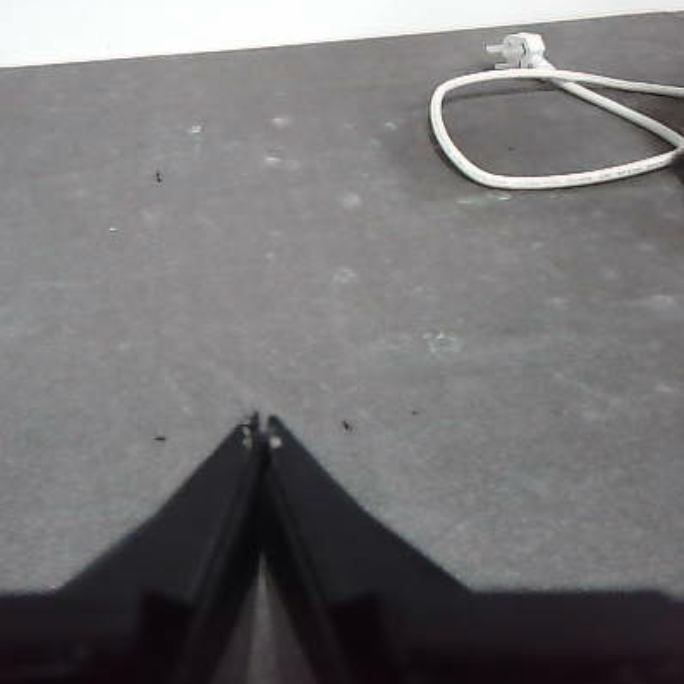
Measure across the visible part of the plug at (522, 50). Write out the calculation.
True span ≈ 4.4 cm
Edge pixels: (487, 50), (543, 50)
Apparent span = 543 - 487 = 56 px
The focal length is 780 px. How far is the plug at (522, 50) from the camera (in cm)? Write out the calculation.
Depth = focal length · true span / apparent span = 780 · 4.4 / 56 = 61.3 cm
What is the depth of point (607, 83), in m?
0.60
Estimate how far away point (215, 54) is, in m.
0.74
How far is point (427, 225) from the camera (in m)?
0.44
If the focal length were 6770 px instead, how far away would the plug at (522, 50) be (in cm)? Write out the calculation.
Depth = focal length · true span / apparent span = 6770 · 4.4 / 56 = 531.9 cm
